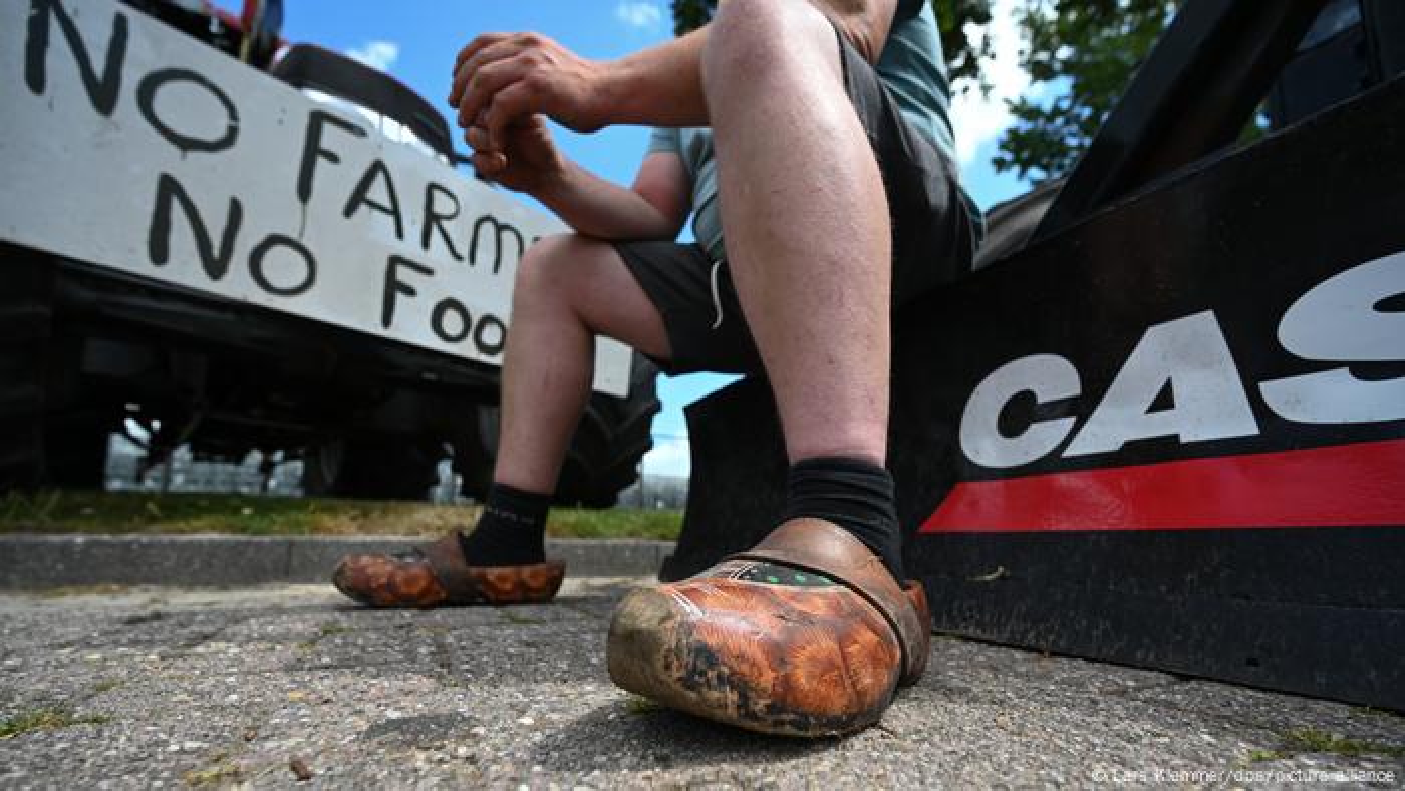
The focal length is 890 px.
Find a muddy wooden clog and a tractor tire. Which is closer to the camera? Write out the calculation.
Muddy wooden clog: pixel (777, 637), depth: about 57.2 cm
Tractor tire: pixel (589, 444), depth: about 228.2 cm
Compare the depths: 57.2 < 228.2
Closer: muddy wooden clog
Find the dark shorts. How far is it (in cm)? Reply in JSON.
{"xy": [912, 221], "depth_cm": 97.2}
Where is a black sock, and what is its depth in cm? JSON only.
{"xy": [850, 502], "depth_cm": 69.1}
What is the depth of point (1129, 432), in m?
0.858
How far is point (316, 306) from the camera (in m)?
1.884
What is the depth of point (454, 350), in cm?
210.2
